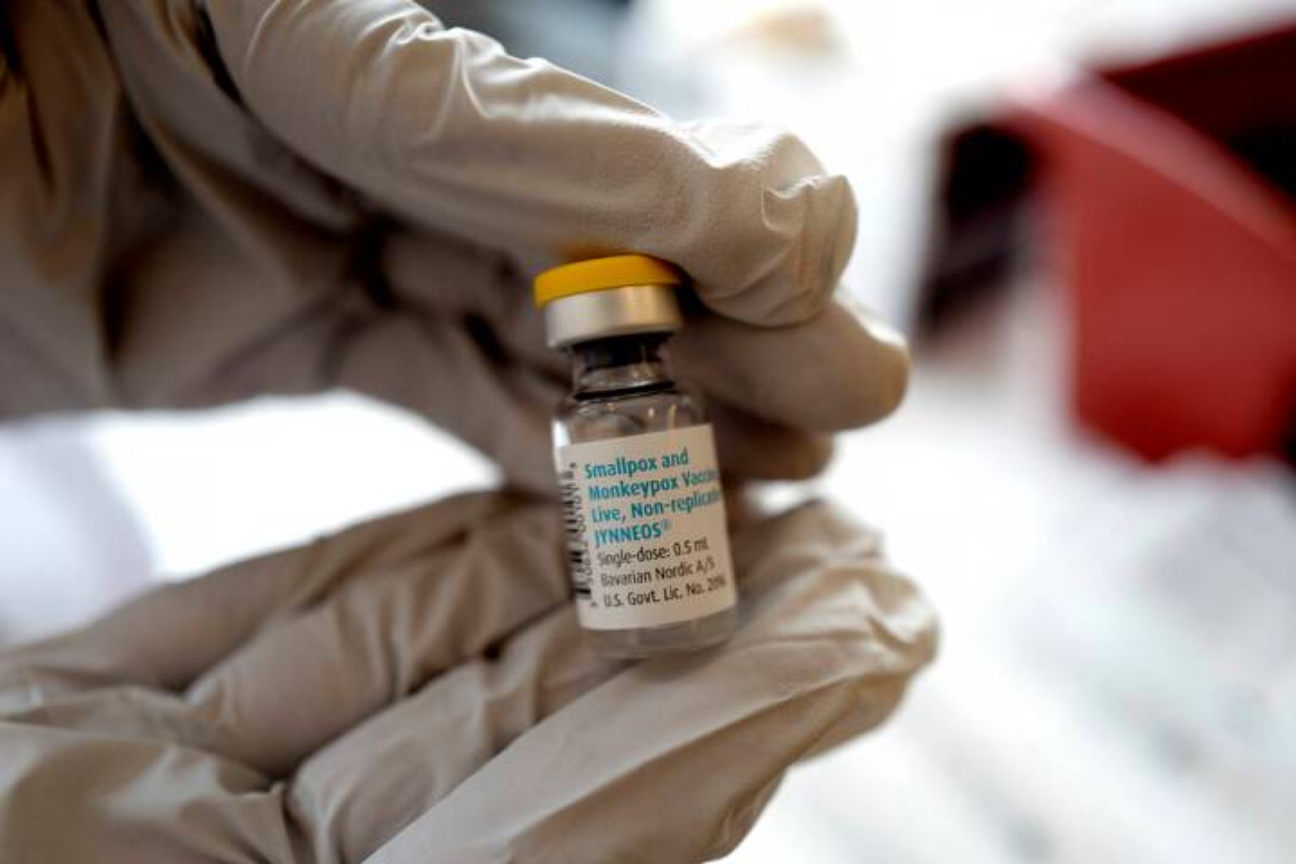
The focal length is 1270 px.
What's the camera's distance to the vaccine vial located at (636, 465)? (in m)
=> Depth: 0.127 m.
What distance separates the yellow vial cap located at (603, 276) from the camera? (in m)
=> It's roughly 0.129 m from the lens.
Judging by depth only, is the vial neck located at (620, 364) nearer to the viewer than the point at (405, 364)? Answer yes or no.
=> Yes.
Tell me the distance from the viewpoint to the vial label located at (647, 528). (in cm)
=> 12.7 cm from the camera.
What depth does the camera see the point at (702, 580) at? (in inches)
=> Close to 5.1 in.
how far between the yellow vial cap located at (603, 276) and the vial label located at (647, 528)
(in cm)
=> Somewhere around 2.6 cm.
